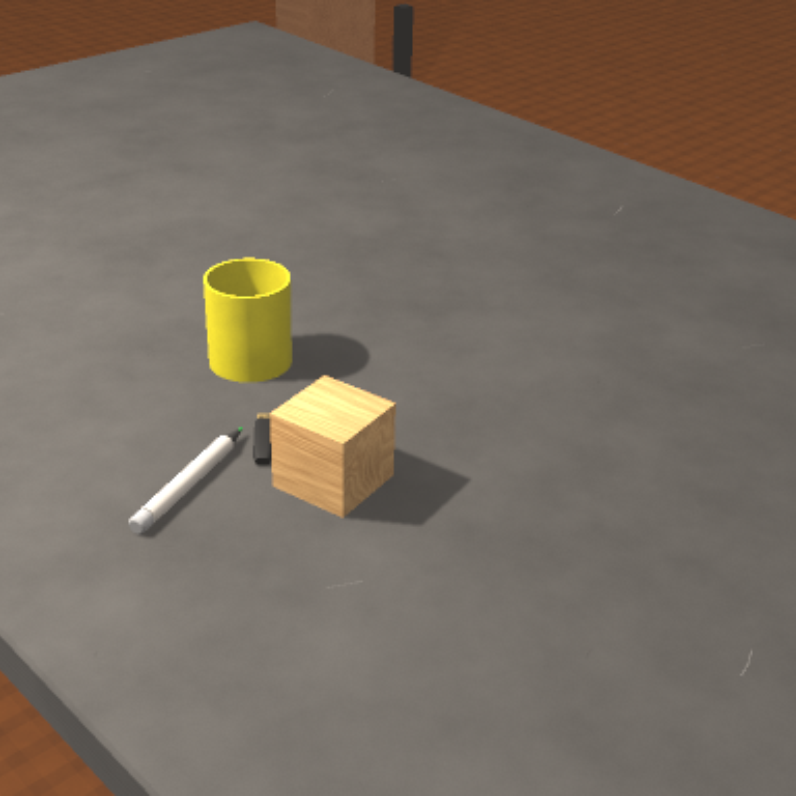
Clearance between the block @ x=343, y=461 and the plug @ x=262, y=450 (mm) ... 11 mm
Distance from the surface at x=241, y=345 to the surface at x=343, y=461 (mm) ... 137 mm
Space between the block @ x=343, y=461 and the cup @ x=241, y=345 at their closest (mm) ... 74 mm
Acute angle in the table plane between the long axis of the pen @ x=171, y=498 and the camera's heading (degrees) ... 25 deg
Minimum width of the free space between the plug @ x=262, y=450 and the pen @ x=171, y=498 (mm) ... 6 mm
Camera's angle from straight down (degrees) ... 57 deg
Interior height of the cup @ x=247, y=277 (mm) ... 47 mm
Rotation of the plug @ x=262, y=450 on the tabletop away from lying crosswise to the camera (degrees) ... 86 deg
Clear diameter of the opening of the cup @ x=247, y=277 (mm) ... 45 mm
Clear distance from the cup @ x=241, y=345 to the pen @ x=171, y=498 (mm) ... 53 mm
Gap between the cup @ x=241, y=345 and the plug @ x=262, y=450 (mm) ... 39 mm
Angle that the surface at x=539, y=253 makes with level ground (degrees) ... 0 deg
